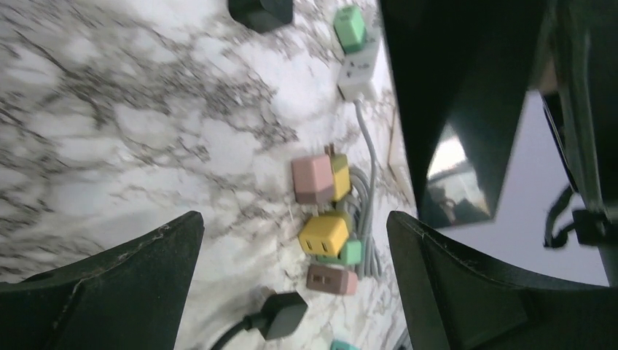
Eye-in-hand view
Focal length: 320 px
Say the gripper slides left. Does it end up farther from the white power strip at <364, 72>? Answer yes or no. yes
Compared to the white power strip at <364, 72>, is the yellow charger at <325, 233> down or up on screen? down
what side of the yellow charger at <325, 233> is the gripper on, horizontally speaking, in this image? left
